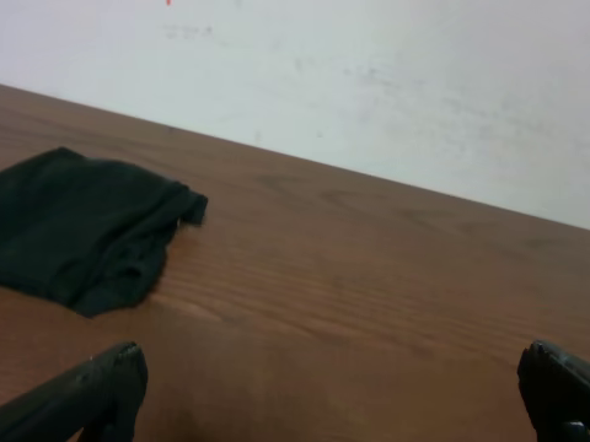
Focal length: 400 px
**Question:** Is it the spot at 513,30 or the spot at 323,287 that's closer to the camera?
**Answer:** the spot at 323,287

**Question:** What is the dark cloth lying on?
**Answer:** A brown wooden surface

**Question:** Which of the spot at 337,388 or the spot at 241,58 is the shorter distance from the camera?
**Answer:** the spot at 337,388

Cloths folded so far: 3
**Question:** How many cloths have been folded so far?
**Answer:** 3 cloths

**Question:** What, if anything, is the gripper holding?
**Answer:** Nothing

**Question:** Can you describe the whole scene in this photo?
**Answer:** A dark, crumpled piece of cloth lies on the left side of a brown wood-grain surface. Behind the surface is a plain whitish area with a few small marks, and two black gripper fingers show at the bottom corners.

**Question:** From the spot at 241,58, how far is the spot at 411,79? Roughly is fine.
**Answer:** 0.24 m

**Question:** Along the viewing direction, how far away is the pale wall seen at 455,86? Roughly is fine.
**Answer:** 0.55 m

